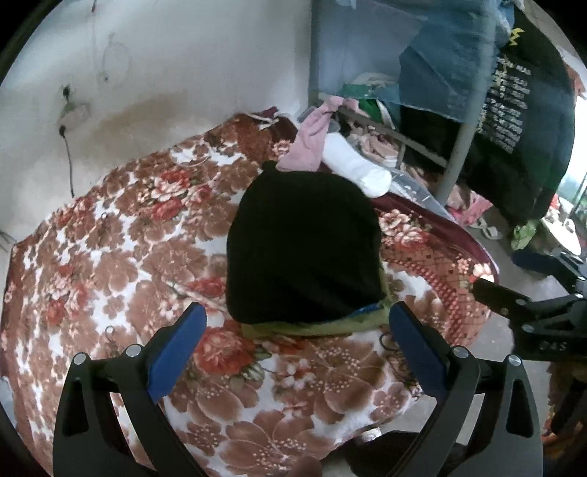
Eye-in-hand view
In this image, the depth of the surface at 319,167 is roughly 85 cm.
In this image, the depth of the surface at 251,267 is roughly 30 cm.
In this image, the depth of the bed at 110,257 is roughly 57 cm.
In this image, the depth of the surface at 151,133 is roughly 80 cm.
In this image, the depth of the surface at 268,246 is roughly 31 cm.
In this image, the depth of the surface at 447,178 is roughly 59 cm.
